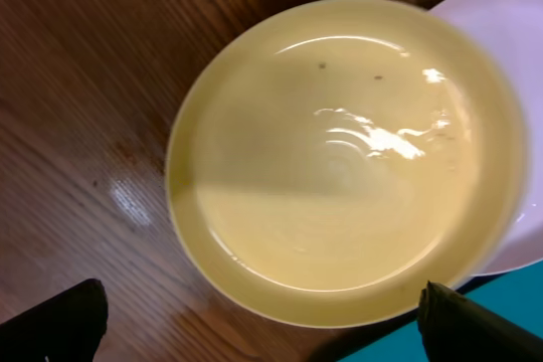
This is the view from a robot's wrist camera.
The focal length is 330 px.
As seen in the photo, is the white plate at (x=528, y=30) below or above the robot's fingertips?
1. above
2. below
1
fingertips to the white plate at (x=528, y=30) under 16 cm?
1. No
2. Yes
1
